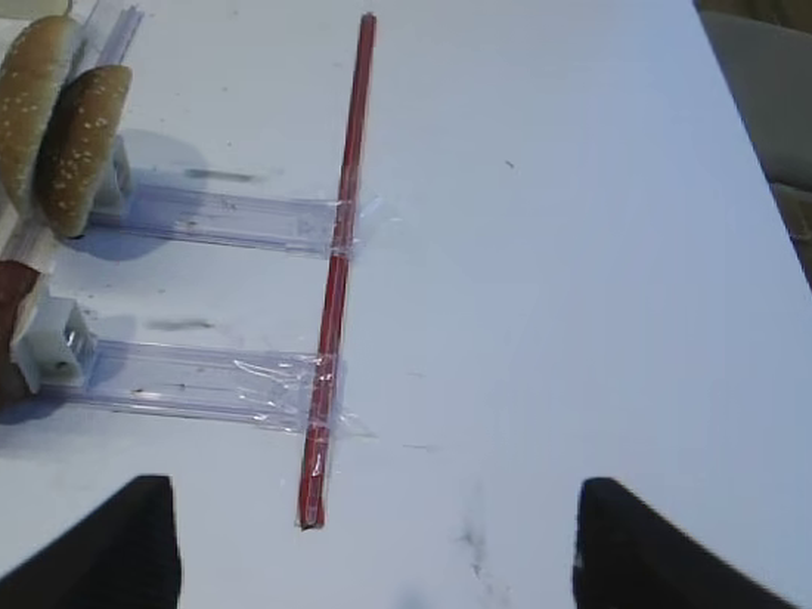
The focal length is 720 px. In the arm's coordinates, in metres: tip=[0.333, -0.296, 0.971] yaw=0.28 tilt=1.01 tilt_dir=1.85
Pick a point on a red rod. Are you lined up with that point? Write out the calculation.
Red rod: at (341, 265)
Going straight down, the gripper lands: below the image
Error right in the image ≈ -0.017 m
Error up in the image ≈ 0.216 m
Image right, in the arm's axes = (cos(yaw), sin(yaw)) = (cos(0.28), sin(0.28)) = (0.961, 0.276)
Image up, in the arm's axes = (-sin(yaw), cos(yaw)) = (-0.276, 0.961)
Move = error right × image right + error up × image up = -0.017 × (0.961, 0.276) + 0.216 × (-0.276, 0.961) = (-0.076, 0.203) m
New position = tip + move = (0.333, -0.296) + (-0.076, 0.203) = (0.257, -0.093) m
Length of the move = √((-0.076)² + 0.203²) = 0.217 m
Lined up (within 0.02 m)? 0.217 ≥ 0.02, so no
